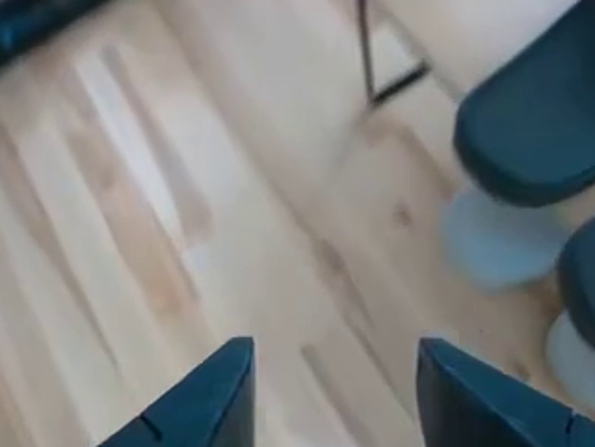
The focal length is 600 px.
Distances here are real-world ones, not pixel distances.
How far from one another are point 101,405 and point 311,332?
0.583 feet

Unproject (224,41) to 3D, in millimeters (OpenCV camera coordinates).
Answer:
(-69, -170, 580)

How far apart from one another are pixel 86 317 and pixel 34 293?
2.26 inches

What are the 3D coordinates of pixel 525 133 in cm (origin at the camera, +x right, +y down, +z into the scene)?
(11.1, -4.4, 29.8)

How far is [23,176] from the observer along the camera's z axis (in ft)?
1.867

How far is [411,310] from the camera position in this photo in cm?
45.4

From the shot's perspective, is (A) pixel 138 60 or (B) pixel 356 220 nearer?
(B) pixel 356 220

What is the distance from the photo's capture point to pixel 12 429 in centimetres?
47.9

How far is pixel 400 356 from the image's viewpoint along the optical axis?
0.443 m

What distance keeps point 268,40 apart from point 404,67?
0.130m

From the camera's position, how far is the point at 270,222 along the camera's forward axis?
0.503 m

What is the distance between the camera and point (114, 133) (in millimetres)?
567

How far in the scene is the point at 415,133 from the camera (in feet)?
1.663

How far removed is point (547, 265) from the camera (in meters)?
0.420

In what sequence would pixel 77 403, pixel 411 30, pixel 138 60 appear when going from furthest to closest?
1. pixel 138 60
2. pixel 77 403
3. pixel 411 30

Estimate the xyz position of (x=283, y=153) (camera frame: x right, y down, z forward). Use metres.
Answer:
(-0.012, -0.059, 0.524)

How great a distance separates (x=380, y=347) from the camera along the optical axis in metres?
0.449

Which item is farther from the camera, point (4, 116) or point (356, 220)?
point (4, 116)

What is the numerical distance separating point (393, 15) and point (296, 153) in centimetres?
16.9

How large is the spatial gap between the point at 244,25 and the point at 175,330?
0.963 feet

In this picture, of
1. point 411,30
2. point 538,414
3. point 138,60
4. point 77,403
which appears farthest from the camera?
point 138,60

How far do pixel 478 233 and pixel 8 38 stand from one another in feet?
1.579

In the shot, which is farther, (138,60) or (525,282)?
(138,60)
